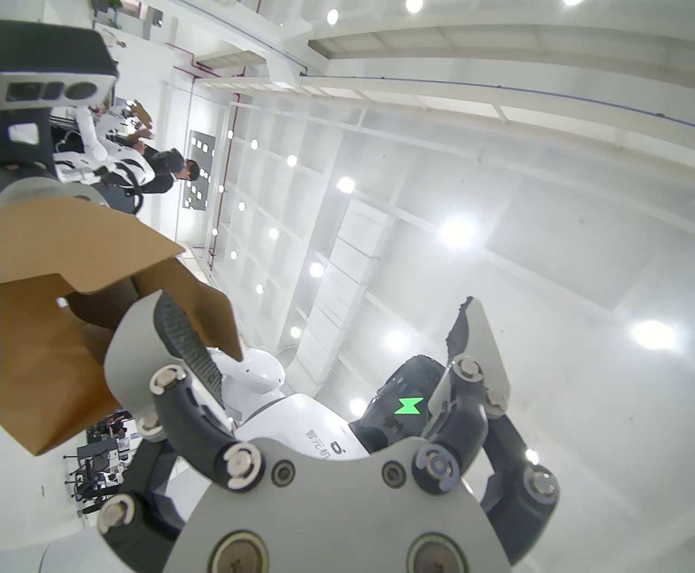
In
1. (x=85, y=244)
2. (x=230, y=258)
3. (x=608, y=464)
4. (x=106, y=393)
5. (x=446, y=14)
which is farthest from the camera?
(x=230, y=258)

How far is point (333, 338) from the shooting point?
239.60 inches

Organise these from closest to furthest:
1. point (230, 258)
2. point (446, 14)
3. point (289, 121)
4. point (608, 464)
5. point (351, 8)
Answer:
point (608, 464)
point (446, 14)
point (351, 8)
point (289, 121)
point (230, 258)

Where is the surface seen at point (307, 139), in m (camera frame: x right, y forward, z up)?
(-0.775, 6.310, 3.801)

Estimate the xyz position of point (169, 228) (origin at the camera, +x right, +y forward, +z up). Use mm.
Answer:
(-5249, 7868, 2015)

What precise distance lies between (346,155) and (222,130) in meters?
4.688

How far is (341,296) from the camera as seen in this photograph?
231.17 inches

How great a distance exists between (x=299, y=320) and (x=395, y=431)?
673.1 centimetres

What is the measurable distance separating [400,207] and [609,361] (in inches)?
148.86

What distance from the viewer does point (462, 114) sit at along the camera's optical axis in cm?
409.8

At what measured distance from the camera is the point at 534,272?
3.702 m

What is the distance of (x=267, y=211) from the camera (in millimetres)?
7190

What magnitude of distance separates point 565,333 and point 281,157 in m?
7.028

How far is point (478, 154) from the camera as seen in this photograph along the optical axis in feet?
13.205

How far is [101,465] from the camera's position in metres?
4.299

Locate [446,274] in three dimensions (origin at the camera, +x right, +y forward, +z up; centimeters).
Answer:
(188.6, 453.5, 33.1)

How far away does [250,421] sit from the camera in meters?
0.397

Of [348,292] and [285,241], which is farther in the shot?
[285,241]

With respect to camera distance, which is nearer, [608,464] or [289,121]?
[608,464]

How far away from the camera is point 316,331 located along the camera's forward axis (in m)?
6.401

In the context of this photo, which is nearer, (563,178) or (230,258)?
(563,178)

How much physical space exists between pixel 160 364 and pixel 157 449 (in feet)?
0.081

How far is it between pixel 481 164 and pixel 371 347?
3.934m
